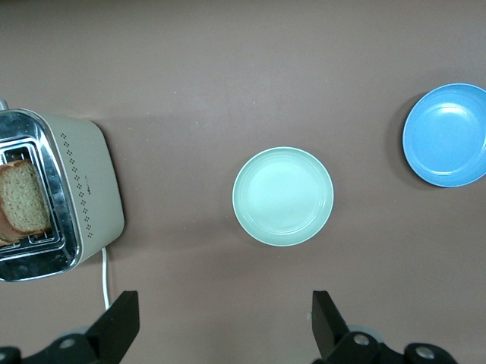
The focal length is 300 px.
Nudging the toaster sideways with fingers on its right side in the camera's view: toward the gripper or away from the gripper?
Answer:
away from the gripper
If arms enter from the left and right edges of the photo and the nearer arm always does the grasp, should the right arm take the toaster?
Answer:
no
